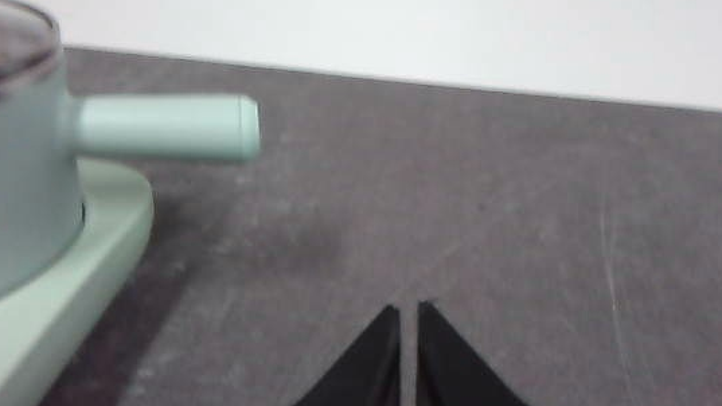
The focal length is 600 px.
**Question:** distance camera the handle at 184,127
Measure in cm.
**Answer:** 27.2 centimetres

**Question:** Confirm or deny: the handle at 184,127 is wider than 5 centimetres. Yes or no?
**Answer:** No

